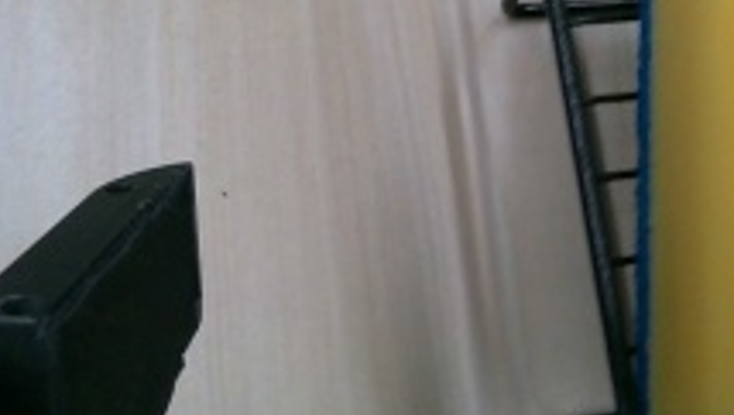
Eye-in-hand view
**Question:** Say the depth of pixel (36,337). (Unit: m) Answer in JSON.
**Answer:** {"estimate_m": 0.063}

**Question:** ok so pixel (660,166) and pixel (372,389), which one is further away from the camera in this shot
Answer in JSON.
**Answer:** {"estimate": "pixel (372,389)"}

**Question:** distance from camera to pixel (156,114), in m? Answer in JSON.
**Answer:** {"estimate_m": 0.188}

